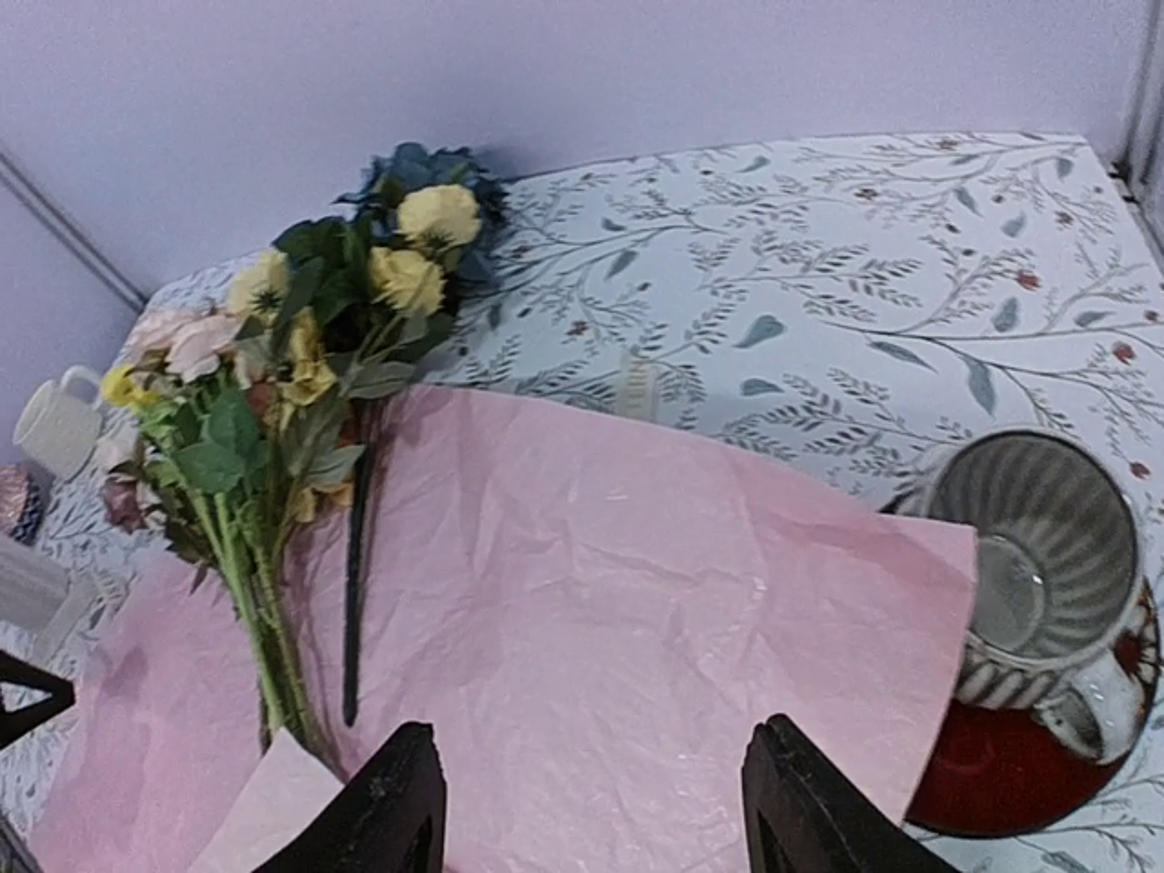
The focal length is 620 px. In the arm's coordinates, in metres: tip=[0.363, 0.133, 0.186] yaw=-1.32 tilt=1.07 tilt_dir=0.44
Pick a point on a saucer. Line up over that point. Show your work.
Saucer: pixel (1001, 777)
Spot straight below the gripper: (731, 774)
Error right in the picture ≈ 0.111 m
Error up in the picture ≈ -0.023 m
Picture right, in the arm's axes = (cos(yaw), sin(yaw)) = (cos(-1.32), sin(-1.32)) = (0.248, -0.969)
Picture up, in the arm's axes = (-sin(yaw), cos(yaw)) = (0.969, 0.248)
Move = error right · picture right + error up · picture up = 0.111 · (0.248, -0.969) + (-0.023) · (0.969, 0.248) = (0.005, -0.113) m
New position = tip + move = (0.363, 0.133) + (0.005, -0.113) = (0.368, 0.020) m
Length of the move = √(0.005² + (-0.113)²) = 0.113 m
Lined up already (within 0.02 m)? 0.113 ≥ 0.02, so no
